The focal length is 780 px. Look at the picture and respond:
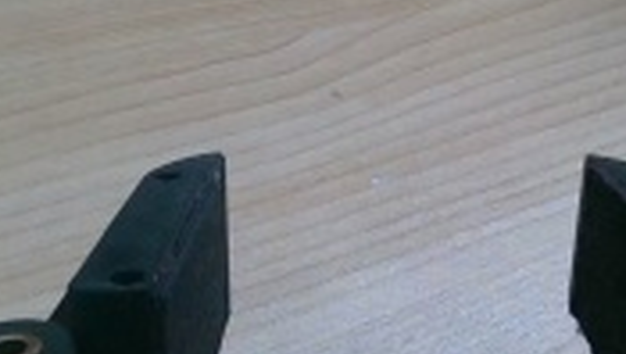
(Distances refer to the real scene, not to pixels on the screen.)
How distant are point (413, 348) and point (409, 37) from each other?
3.80 inches

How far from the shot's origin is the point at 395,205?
0.170m

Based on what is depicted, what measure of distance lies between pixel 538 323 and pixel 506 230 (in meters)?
0.023

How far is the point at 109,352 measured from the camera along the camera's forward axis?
0.240 feet

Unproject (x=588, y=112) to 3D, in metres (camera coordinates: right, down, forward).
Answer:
(0.069, -0.016, 0.194)

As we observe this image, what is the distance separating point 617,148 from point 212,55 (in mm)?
104

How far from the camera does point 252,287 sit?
0.155 m

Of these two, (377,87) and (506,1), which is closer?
(377,87)

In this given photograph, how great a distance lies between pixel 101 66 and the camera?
0.656ft

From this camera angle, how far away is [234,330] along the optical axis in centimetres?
14.8

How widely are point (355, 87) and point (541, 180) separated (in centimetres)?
5.2

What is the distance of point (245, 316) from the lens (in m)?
0.150

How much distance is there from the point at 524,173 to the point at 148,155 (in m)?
0.086

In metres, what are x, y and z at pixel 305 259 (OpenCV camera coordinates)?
(-0.001, 0.017, 0.160)

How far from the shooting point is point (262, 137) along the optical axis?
184 mm

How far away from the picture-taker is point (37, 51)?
20.3 centimetres

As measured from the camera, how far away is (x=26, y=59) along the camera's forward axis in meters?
0.200

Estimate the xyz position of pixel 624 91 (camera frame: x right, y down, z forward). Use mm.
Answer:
(81, -22, 200)

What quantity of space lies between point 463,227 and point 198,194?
89 mm
